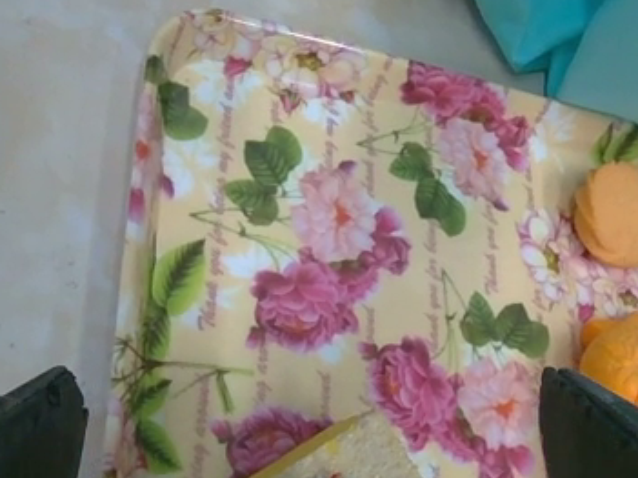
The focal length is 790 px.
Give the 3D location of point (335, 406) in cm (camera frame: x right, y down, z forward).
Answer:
(0.5, 5.1, 23.6)

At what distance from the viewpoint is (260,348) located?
0.765 ft

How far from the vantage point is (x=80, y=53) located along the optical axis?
0.815 ft

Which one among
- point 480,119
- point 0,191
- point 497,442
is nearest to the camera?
point 0,191

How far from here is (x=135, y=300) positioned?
214 mm

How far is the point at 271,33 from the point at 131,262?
0.094 m

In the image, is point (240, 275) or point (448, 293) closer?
point (240, 275)

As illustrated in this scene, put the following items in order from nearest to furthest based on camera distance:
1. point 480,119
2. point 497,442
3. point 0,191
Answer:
point 0,191 → point 497,442 → point 480,119

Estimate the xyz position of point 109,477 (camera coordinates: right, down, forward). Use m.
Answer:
(-0.053, 0.060, 0.194)

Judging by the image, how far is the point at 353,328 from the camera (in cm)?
24.7

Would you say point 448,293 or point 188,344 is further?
point 448,293

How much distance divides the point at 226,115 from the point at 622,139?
6.39 inches

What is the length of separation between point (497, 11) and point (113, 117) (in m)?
0.143

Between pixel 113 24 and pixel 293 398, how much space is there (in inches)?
5.23

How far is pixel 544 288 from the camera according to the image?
28.4 cm

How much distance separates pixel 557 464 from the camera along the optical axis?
0.136 metres

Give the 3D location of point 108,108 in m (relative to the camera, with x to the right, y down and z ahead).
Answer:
(-0.065, -0.040, 0.245)

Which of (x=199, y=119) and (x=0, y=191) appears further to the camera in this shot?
(x=199, y=119)

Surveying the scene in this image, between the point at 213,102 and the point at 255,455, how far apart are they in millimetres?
113

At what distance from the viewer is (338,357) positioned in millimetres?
242

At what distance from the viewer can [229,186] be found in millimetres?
249

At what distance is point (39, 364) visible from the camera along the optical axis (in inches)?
8.30

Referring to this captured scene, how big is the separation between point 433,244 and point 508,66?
0.303ft
